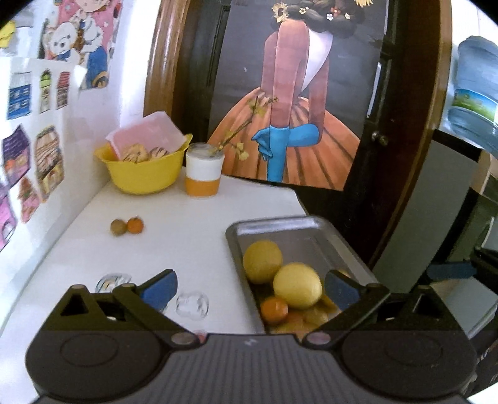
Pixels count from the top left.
(1) To tow the lemons over to the white-and-orange cup, which way should the robot drag it, right or left?
Solution: left
(2) Looking from the camera, where would a wedge on the white-and-orange cup stop it from drifting sideways into the lemons, left or right?
Solution: right
(3) Ranked by vertical place in the image, with rank 1 nearest the top edge, which of the lemons or the white-and-orange cup has the higher-numbered rank?
Solution: the lemons
(4) Zoomed in at the bottom of this image and scrolling up, which of the lemons or the white-and-orange cup comes into view first?
Solution: the lemons
(5) Starting at the camera, which would the arm touch after the shorter straight move, the lemons or the white-and-orange cup?
Solution: the lemons
